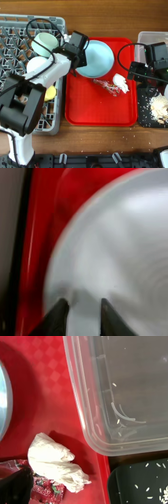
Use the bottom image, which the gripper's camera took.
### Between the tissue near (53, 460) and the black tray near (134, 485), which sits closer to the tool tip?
the tissue

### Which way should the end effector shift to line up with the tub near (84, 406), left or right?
left

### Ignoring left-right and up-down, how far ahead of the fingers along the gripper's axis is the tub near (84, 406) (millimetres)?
approx. 32mm

